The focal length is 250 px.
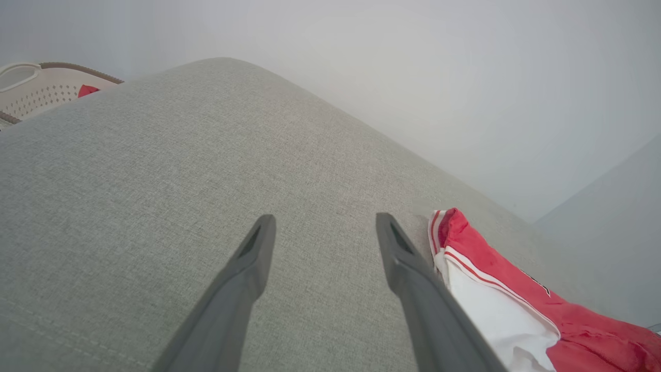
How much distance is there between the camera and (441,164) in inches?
30.15

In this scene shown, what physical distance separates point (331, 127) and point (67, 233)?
34.0 cm

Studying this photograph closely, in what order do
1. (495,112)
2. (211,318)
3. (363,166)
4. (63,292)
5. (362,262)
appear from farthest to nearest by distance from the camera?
1. (495,112)
2. (363,166)
3. (362,262)
4. (63,292)
5. (211,318)

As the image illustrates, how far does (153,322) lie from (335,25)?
0.688m

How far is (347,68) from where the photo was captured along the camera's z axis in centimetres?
66.6

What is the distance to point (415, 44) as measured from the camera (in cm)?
60.0

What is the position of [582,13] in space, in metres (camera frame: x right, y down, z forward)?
(0.523, -0.384, 0.490)

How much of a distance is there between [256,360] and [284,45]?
0.715 metres

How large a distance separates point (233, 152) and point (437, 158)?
63.9 centimetres

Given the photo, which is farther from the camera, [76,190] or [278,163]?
[278,163]

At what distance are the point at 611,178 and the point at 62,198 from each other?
120.2cm

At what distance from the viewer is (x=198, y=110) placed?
1.041 ft

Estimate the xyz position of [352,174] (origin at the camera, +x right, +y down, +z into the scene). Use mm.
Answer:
(28, -30, 347)

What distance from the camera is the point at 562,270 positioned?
1.431ft

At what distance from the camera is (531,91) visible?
603 mm

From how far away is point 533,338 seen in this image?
264mm

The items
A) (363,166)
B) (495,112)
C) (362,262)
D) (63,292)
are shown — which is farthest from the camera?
(495,112)

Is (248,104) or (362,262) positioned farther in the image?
(248,104)

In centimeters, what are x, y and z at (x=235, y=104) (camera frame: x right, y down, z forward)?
(-13.7, -13.2, 35.9)

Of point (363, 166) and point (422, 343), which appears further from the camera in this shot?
point (363, 166)

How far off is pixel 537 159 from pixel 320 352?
80.0cm

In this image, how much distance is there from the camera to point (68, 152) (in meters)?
0.214

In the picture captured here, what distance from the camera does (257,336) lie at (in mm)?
191
